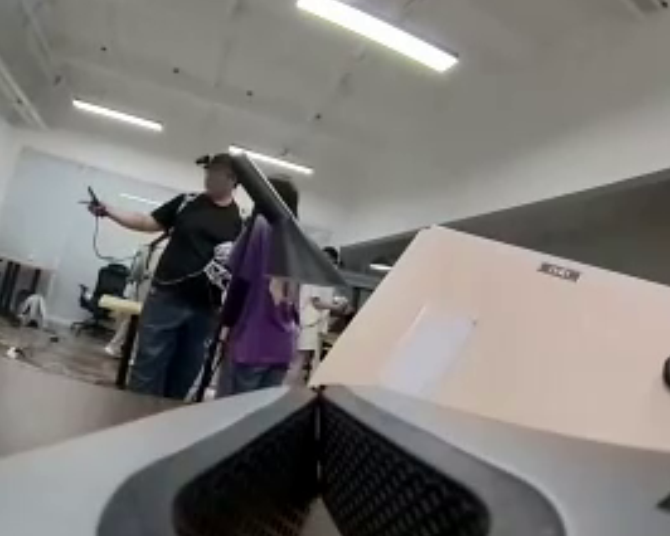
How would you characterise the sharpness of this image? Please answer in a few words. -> Rather soft and slightly blurry.
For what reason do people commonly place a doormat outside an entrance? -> A doormat allows people to wipe dirt and moisture from their shoes before entering.
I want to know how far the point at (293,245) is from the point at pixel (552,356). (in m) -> Approximately 0.45 metres.
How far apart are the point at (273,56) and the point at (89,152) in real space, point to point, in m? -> ~3.17 metres
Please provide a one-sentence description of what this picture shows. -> A tilted view from a gripper shows several people standing in a room with long ceiling lights, with a pale, flat panel to the right and the gripper's dark, textured jaws in the foreground.
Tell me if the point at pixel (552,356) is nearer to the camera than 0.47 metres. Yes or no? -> Yes.
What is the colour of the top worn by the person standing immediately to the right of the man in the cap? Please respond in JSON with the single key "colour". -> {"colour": "purple"}
